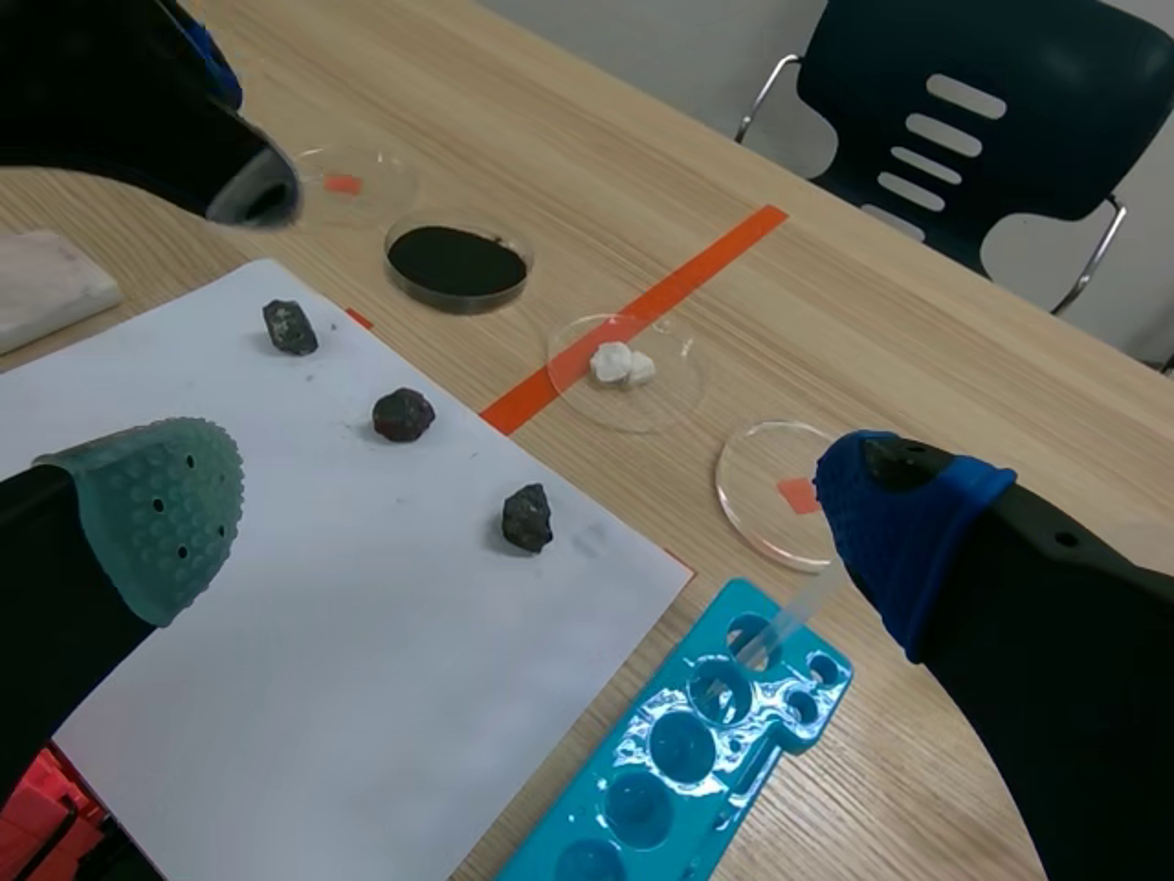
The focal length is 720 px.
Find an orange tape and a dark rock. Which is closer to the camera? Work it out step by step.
Orange tape: pixel (523, 402), depth ≈ 37.9 cm
Dark rock: pixel (527, 509), depth ≈ 31.5 cm
Depths: 31.5 < 37.9
Closer to the camera: dark rock
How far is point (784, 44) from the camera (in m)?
1.42
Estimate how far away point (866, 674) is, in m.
0.32
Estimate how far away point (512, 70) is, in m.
0.62
